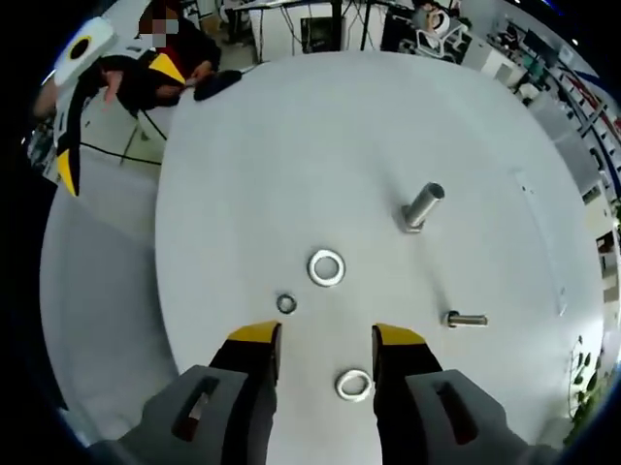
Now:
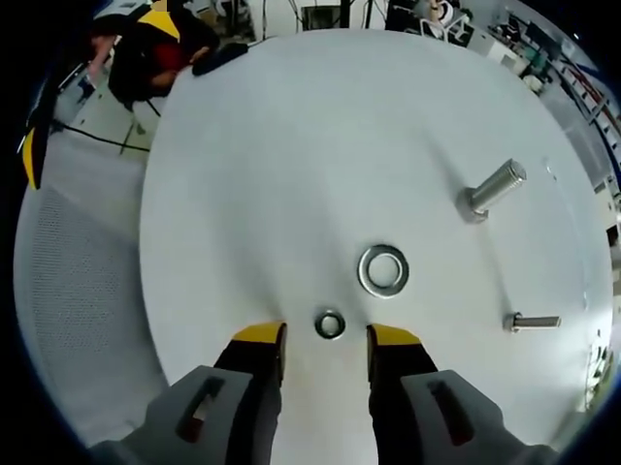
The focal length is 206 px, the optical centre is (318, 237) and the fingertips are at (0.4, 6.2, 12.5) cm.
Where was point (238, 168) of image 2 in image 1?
[229, 189]
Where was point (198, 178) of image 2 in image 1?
[200, 196]
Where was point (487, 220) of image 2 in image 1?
[422, 232]
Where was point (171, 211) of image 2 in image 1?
[180, 221]
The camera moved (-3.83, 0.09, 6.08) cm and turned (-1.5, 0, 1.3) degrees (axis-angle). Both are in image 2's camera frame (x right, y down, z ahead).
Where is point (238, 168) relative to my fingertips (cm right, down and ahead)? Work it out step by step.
Same point in image 1: (229, 189)
Lens distortion: too large to triangulate
Depth by eye ~ 16.3 cm
Right of the camera ~ -7.0 cm
Down from the camera ~ -6.0 cm
Offset = (right, down, depth) - fingertips = (-7.0, -6.0, 16.3) - (0.4, 6.2, 12.5) = (-7.4, -12.2, 3.8) cm
Would closing now pinch that exact spot? no
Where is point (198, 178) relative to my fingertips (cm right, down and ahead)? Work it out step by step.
Same point in image 1: (200, 196)
Lens distortion: too large to triangulate
Depth by eye ~ 16.2 cm
Right of the camera ~ -11.1 cm
Down from the camera ~ -5.4 cm
Offset = (right, down, depth) - fingertips = (-11.1, -5.4, 16.2) - (0.4, 6.2, 12.5) = (-11.5, -11.6, 3.7) cm
Would closing now pinch that exact spot? no
